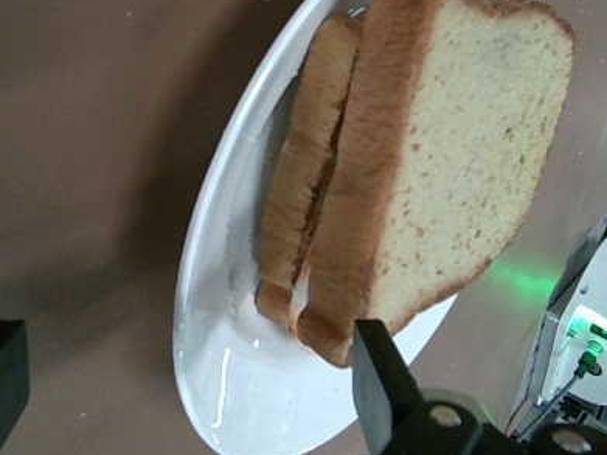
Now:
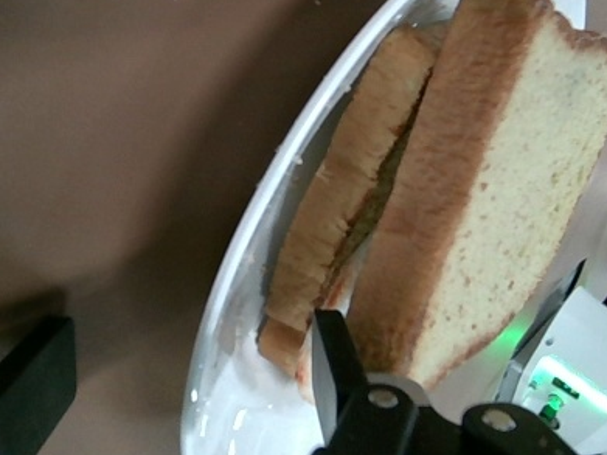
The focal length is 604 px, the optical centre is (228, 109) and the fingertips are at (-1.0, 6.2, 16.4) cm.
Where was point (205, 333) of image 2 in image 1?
[180, 299]
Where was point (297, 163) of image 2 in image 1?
[257, 143]
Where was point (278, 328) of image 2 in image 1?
[271, 289]
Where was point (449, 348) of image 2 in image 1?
[413, 292]
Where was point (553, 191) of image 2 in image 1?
[511, 145]
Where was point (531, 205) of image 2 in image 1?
[484, 159]
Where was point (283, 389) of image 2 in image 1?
[286, 343]
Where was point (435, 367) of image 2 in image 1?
[399, 309]
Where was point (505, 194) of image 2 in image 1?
[446, 152]
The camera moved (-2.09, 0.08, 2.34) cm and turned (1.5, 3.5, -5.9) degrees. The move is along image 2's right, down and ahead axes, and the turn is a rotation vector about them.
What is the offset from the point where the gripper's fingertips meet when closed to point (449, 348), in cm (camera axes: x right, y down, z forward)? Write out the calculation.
Same point in image 1: (413, 292)
Lens distortion: small
Corrected for the turn = (413, 292) rotated by (-1.5, -3.5, 5.9) degrees = (354, 322)
Shift in x = 354 − 449 = -95 px
Pixels from centre = 354 − 228 = 126 px
Depth = (focal length × move right − pixels from centre × move ahead) / shift = (604 × (-2.09) − 126 × 2.34) / (-95) = (-1262.36 − 294.84) / (-95) = -1557.2 / (-95) = 16.4 cm
Right of the camera = (x − centre x) × depth / focal length = (449 − 228) × 16.4 / 604 = 6.0 cm
Down from the camera = (y − centre y) × depth / focal length = (348 − 109) × 16.4 / 604 = 6.5 cm
From the fingertips = (right, down, depth) − fingertips = (6.0, 6.5, 16.4) − (-1.0, 6.2, 16.4) = (7.0, 0.3, 0.0) cm
Between the fingers? no
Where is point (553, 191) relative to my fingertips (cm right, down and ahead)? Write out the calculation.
Same point in image 1: (511, 145)
Lens distortion: small
Corrected for the turn = (511, 145) rotated by (-1.5, -3.5, 5.9) degrees = (462, 186)
Shift in x = 462 − 553 = -91 px
Pixels from centre = 462 − 228 = 234 px
Depth = (focal length × move right − pixels from centre × move ahead) / shift = (604 × (-2.09) − 234 × 2.34) / (-91) = (-1262.36 − 547.56) / (-91) = -1809.92 / (-91) = 19.9 cm
Right of the camera = (x − centre x) × depth / focal length = (553 − 228) × 19.9 / 604 = 10.7 cm
Down from the camera = (y − centre y) × depth / focal length = (191 − 109) × 19.9 / 604 = 2.7 cm
From the fingertips = (right, down, depth) − fingertips = (10.7, 2.7, 19.9) − (-1.0, 6.2, 16.4) = (11.7, -3.5, 3.5) cm
Between the fingers? no
